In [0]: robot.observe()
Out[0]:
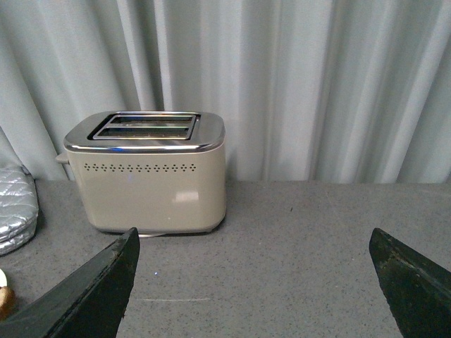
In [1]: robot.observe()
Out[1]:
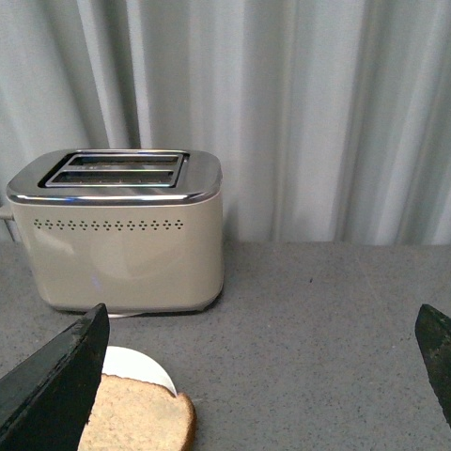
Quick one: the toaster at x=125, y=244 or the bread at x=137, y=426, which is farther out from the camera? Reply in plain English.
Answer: Of the bread at x=137, y=426 and the toaster at x=125, y=244, the camera is farther from the toaster.
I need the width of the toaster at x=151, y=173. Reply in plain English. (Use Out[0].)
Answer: Side to side, the width of the toaster at x=151, y=173 is about 24 cm.
